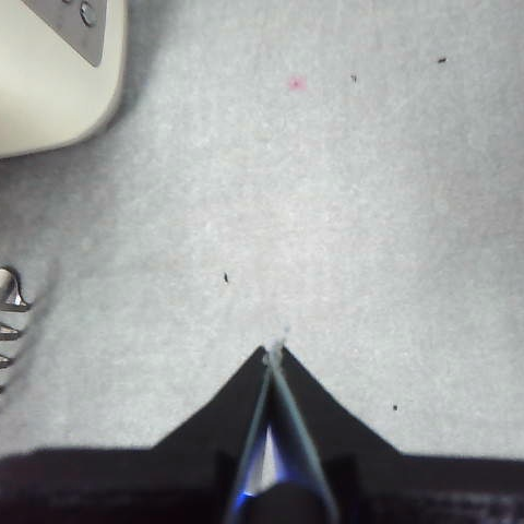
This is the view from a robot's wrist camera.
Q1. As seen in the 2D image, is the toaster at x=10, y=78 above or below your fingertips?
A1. The toaster at x=10, y=78 appears above the fingertips in the 2D image.

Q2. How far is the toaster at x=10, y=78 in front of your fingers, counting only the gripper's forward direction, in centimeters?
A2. 15.6 cm or so.

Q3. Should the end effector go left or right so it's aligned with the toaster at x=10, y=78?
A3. It's left for the toaster at x=10, y=78.

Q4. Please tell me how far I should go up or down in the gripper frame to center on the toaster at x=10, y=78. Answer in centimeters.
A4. It's 6.8 cm up.

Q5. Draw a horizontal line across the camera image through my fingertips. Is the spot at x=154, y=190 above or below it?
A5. In the camera image, the spot at x=154, y=190 is above the fingertips.

